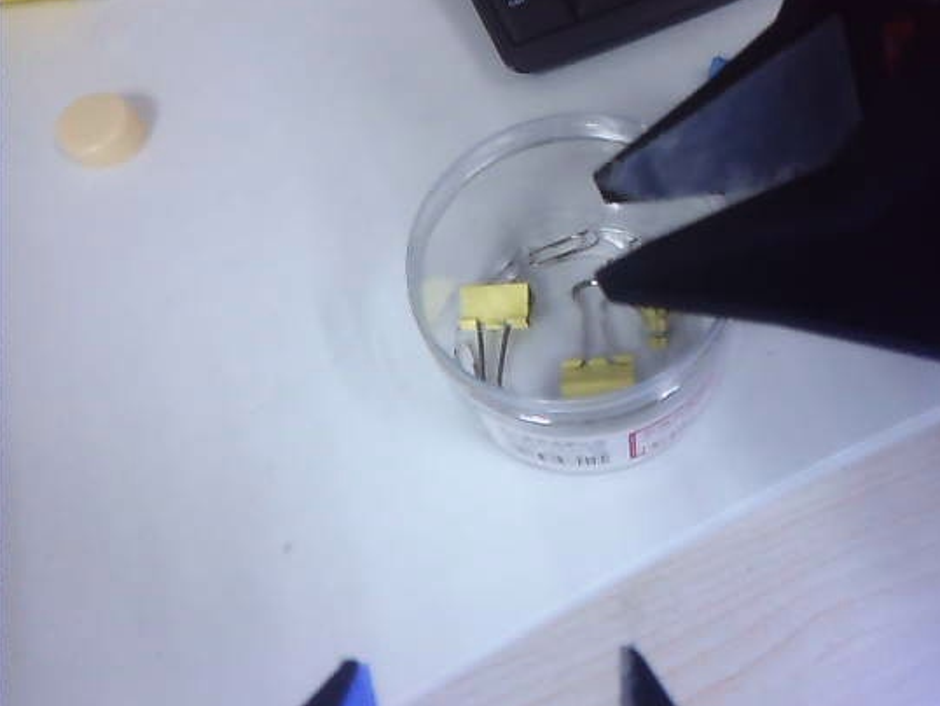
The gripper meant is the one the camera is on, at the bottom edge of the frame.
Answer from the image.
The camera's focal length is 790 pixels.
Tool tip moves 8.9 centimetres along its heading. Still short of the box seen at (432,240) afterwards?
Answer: yes
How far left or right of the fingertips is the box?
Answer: left 3.6 centimetres
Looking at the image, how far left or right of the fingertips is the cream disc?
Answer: left 19.2 centimetres
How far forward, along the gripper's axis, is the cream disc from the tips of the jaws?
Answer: around 27.4 centimetres
